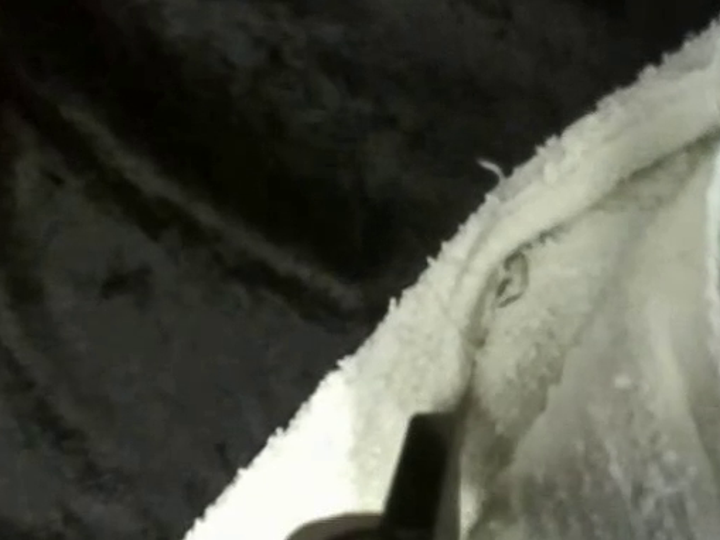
Q1. Does the gap between the lens and the point at <43, 91> exceed 500 mm?
A1. No

Q2. Check if the point at <535, 443> is closer to camera than the point at <111, 267>.
A2. Yes

Q3. Give the depth of the point at <205, 492> relative to the camera. Answer in a sentence.
A3. Measured from the camera, the point at <205, 492> is 202 mm away.

Q4. How far does the point at <43, 91> sit from the point at <205, 492>? Answer in a sentence.
A4. The direct distance between the point at <205, 492> and the point at <43, 91> works out to 77 mm.

Q5. What's the range from the camera to the point at <54, 331>? Answer in a sentence.
A5. Measured from the camera, the point at <54, 331> is 201 mm away.

Q6. Could you estimate how far the point at <103, 212> is from the camera? Answer in a sentence.
A6. Seen from the camera, the point at <103, 212> lies at a depth of 193 mm.

